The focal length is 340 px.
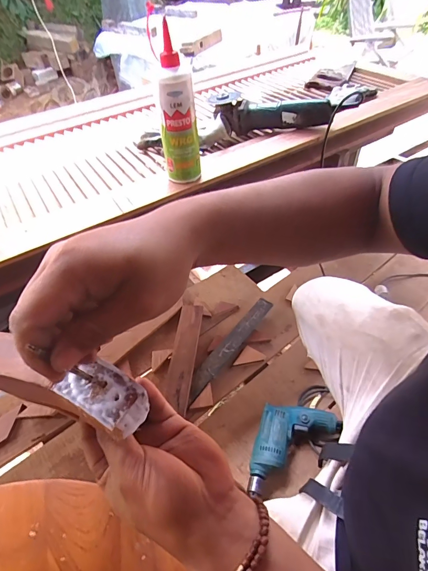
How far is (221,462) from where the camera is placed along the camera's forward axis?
0.259m

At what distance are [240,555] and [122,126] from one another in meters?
0.984

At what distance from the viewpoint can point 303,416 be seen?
79.4 cm

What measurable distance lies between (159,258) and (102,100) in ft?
3.302

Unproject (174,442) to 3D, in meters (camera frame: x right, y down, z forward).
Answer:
(-0.031, 0.125, 0.269)

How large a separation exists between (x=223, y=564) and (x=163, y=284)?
0.188m

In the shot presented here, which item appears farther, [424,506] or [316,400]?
[316,400]

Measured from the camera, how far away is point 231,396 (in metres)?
0.888

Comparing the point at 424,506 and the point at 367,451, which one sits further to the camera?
the point at 367,451

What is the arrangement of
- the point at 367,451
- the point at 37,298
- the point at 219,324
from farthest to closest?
the point at 219,324 > the point at 367,451 > the point at 37,298

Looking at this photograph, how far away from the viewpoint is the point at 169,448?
266 mm

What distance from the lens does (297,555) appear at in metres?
0.244

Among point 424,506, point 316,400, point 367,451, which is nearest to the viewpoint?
point 424,506

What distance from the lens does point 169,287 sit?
21.1 centimetres

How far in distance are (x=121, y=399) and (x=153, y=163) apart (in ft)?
2.145

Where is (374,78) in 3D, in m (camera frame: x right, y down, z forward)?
(0.437, -0.562, 0.922)

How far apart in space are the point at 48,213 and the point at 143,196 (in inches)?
7.47

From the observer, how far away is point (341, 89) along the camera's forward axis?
85.9cm

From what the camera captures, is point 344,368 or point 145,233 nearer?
point 145,233

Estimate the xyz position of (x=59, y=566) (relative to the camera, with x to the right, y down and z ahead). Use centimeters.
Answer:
(-14.5, 26.3, 31.8)

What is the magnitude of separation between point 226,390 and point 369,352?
0.452 m

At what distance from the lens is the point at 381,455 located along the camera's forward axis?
33.3 cm

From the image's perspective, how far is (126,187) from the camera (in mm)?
689
